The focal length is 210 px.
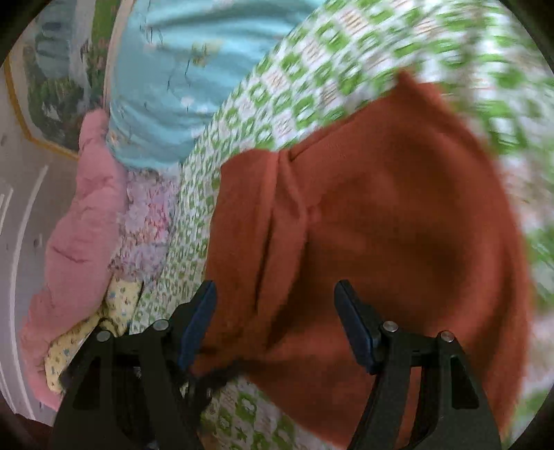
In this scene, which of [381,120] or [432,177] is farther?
[381,120]

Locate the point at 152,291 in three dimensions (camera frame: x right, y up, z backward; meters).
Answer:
(-0.451, -0.231, -0.676)

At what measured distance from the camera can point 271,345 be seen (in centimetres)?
17.8

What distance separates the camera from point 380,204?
0.14 meters

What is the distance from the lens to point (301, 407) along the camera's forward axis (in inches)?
5.22

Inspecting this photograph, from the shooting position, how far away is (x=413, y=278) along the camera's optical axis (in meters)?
0.10

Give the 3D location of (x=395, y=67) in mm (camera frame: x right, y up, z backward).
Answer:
(123, 164, -144)

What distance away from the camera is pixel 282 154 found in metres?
0.25

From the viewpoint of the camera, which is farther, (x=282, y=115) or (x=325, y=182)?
(x=282, y=115)

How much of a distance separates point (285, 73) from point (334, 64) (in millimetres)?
88

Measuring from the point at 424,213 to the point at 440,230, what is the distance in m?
0.01

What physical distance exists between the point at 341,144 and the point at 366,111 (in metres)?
0.04

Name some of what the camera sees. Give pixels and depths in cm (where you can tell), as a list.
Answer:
- pink pillow (76, 224)
- garment (397, 224): 12.0 cm

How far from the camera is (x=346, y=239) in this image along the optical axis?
15.7 cm

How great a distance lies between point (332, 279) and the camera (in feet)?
0.51

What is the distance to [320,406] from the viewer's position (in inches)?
4.77

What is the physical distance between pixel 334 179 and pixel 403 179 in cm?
7.6
